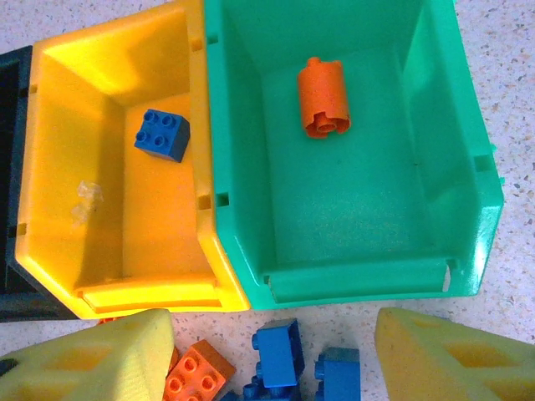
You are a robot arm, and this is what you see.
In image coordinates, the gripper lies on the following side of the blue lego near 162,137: right.
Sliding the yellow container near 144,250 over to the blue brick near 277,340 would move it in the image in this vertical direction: down.
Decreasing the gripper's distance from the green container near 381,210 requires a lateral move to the right.
